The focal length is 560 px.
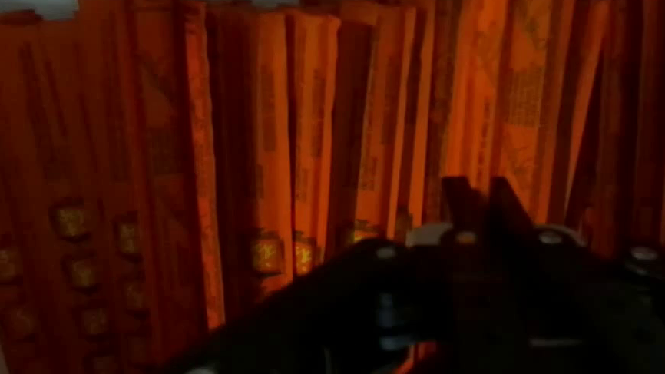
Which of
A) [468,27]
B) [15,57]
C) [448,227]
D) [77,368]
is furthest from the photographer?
[77,368]

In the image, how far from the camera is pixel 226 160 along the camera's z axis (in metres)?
0.213

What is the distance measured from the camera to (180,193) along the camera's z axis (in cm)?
22.3

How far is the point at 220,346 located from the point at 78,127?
168mm

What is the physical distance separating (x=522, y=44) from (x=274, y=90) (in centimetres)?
8.7

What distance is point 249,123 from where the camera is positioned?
209 millimetres

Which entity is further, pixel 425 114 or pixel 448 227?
pixel 425 114

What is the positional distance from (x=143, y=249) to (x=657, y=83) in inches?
8.00

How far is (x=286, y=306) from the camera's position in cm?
10.5

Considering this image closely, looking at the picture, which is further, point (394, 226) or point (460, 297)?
point (394, 226)

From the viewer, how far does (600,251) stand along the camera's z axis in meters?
0.212

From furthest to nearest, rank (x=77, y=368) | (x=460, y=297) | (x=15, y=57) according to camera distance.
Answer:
(x=77, y=368), (x=15, y=57), (x=460, y=297)

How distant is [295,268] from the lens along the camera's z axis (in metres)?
0.224

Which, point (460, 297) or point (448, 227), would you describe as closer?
point (460, 297)

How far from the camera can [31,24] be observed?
21.9 cm

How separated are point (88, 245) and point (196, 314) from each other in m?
0.055

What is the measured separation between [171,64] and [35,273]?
0.114m

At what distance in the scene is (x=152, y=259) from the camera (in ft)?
0.765

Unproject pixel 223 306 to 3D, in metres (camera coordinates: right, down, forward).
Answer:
(-0.043, 0.047, 0.228)

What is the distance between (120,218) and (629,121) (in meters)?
0.201

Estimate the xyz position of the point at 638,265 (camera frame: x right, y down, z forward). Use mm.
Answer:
(63, 16, 114)

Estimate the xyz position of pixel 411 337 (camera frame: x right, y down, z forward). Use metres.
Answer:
(0.018, 0.033, 0.126)

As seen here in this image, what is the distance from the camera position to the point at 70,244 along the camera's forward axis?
0.248 meters
